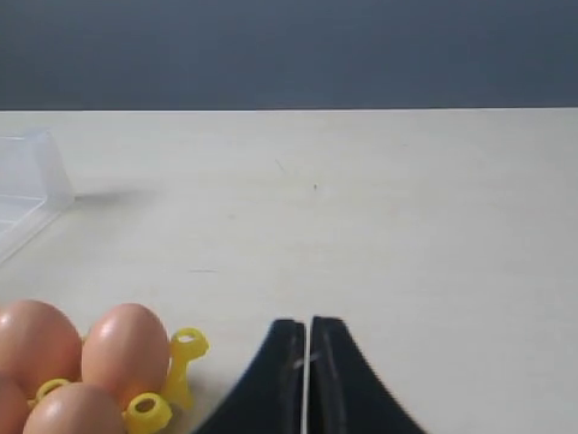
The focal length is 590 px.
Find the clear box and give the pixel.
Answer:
(1,185)

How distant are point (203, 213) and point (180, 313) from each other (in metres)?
0.12

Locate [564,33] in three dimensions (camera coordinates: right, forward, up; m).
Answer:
(0.329, 0.696, 0.220)

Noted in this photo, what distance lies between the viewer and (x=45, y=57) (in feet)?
3.06

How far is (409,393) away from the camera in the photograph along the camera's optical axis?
1.064 feet

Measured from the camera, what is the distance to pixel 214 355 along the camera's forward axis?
36.2cm

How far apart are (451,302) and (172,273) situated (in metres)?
0.20

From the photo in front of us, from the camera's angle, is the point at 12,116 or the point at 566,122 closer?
the point at 566,122

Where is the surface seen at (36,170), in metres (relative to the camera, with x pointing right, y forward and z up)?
(-0.205, 0.493, 0.038)

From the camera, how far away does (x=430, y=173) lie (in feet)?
1.69

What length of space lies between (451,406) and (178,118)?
45.4 cm

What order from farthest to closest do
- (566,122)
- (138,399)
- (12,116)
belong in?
1. (12,116)
2. (566,122)
3. (138,399)

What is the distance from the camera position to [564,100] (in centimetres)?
73.8

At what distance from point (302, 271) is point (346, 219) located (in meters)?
0.07

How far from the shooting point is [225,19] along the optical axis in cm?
80.0

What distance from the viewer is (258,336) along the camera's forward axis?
1.219 feet

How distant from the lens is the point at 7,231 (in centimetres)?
47.4

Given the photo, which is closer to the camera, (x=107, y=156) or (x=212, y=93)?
(x=107, y=156)
